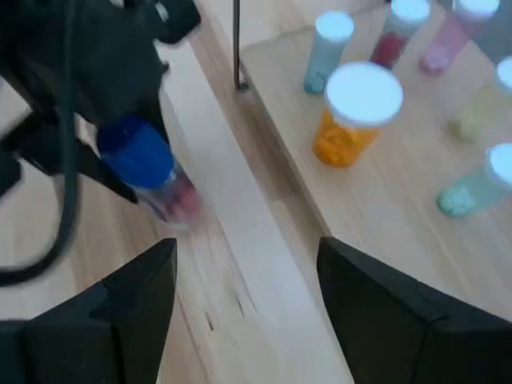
Question: Find the real distance, not the image one, between the blue-capped bottle located at [132, 147] and the white cap located at [365, 95]. Give it in mm.
Answer: The actual distance between the blue-capped bottle located at [132, 147] and the white cap located at [365, 95] is close to 147 mm.

Question: Hey, how wide's the white cap located at [365, 95], in mm?
Answer: In reality, the white cap located at [365, 95] is 46 mm wide.

Question: Looking at this photo, what's the depth of the white cap located at [365, 95], in mm?
Answer: The depth of the white cap located at [365, 95] is 208 mm.

